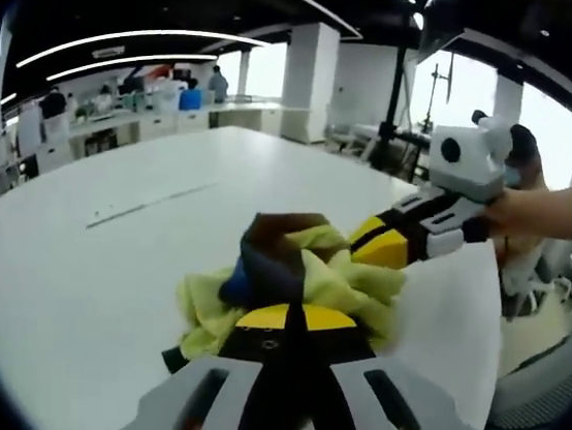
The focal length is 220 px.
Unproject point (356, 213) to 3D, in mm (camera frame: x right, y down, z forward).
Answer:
(130, -3, 390)

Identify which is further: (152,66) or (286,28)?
(152,66)

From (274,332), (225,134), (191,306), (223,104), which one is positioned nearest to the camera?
(274,332)

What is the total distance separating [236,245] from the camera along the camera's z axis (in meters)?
0.286

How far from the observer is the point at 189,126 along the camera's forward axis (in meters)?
2.021

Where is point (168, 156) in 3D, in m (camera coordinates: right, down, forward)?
(-0.362, -0.178, 0.591)

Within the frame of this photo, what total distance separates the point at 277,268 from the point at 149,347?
151mm

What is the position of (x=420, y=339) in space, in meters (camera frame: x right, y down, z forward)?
(0.139, 0.131, 0.169)

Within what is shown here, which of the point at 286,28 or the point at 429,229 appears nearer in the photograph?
the point at 429,229

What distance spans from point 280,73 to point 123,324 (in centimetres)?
520.9

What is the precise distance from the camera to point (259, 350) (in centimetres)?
7.1

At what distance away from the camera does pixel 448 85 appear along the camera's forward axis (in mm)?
1011

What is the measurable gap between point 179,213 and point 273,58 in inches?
209.66

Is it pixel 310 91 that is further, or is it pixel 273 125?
pixel 310 91

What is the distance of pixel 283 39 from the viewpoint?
3.843 metres

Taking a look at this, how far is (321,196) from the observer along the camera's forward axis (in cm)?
43.7

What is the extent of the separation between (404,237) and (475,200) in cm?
8.8

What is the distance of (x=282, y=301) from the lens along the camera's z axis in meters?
0.118

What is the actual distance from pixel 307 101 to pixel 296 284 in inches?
160.44

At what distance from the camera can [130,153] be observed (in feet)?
2.019

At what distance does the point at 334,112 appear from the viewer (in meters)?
4.167

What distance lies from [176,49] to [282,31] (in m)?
3.047

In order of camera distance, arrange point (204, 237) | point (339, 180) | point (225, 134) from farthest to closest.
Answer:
1. point (225, 134)
2. point (339, 180)
3. point (204, 237)
